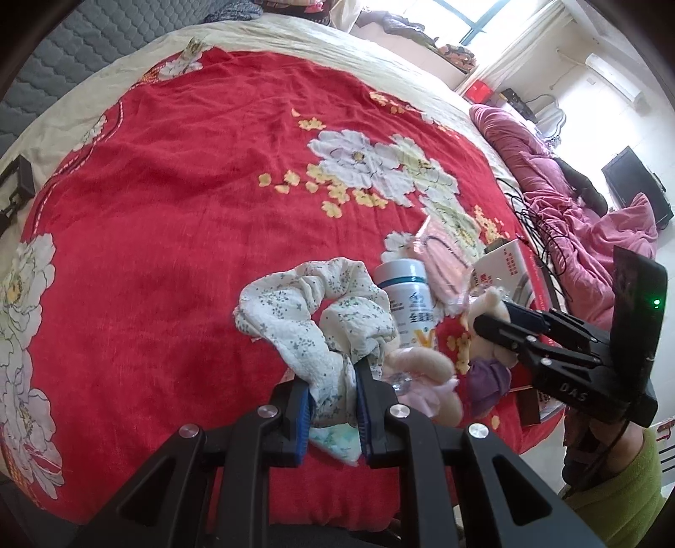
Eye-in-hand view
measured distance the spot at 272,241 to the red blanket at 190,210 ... 84 mm
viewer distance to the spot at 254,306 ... 102 mm
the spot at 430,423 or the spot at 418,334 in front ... the spot at 430,423
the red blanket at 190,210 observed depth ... 196 mm
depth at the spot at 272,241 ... 213 mm
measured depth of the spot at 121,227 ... 158 mm
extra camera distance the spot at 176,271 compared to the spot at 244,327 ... 67 mm
